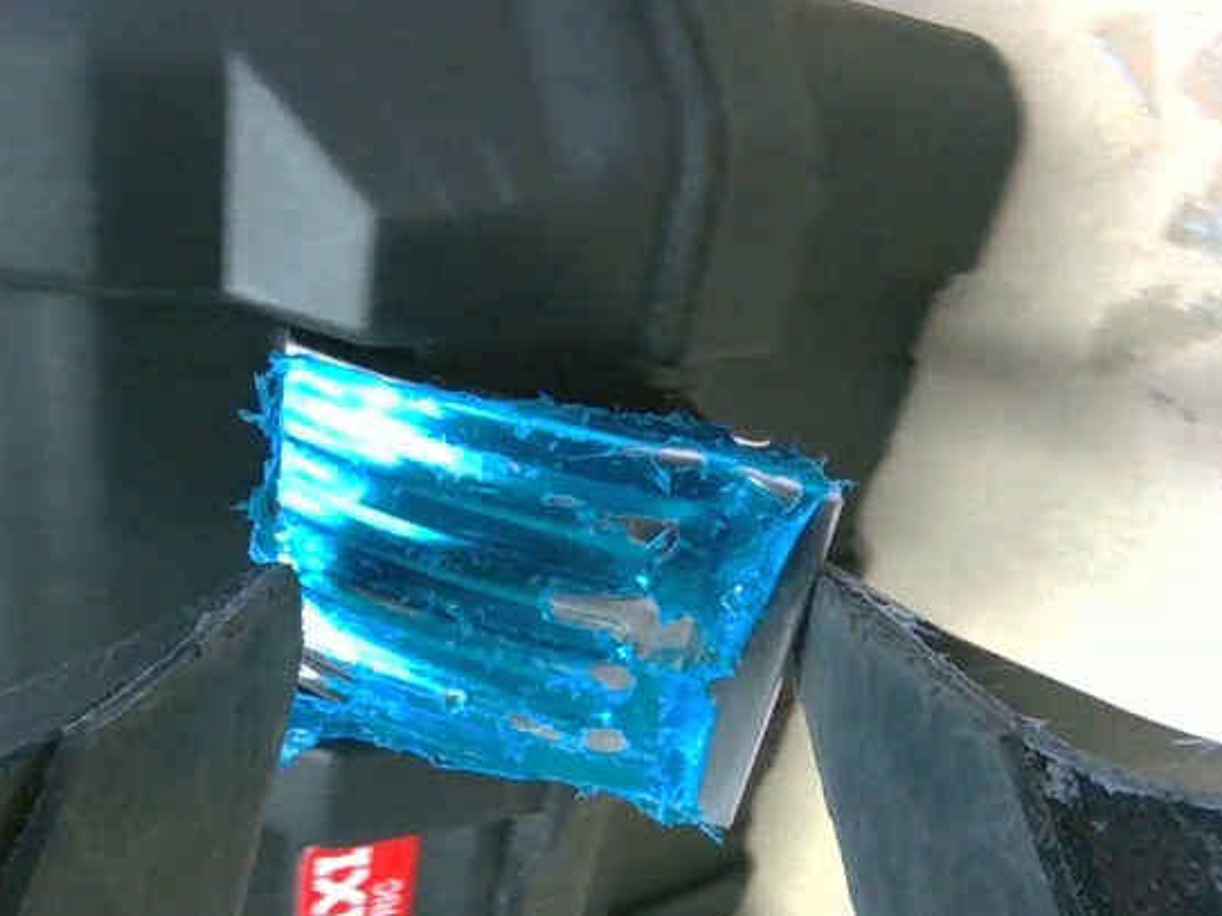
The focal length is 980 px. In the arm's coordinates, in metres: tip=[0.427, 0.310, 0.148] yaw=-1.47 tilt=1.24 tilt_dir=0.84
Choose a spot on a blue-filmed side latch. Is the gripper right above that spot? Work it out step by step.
Blue-filmed side latch: pixel (527, 568)
Spot straight below the gripper: (540, 594)
Offset right in the image ≈ 0.012 m
Offset up in the image ≈ 0.007 m
Image right, in the arm's axes = (cos(yaw), sin(yaw)) = (cos(-1.47), sin(-1.47)) = (0.101, -0.995)
Image up, in the arm's axes = (-sin(yaw), cos(yaw)) = (0.995, 0.101)
Move = offset right · image right + offset up · image up = 0.012 · (0.101, -0.995) + 0.007 · (0.995, 0.101) = (0.008, -0.011) m
Target = tip + move = (0.427, 0.310) + (0.008, -0.011) = (0.435, 0.299) m
Distance to move = √(0.008² + (-0.011)²) = 0.014 m
Lined up (within 0.02 m)? 0.014 < 0.02, so yes
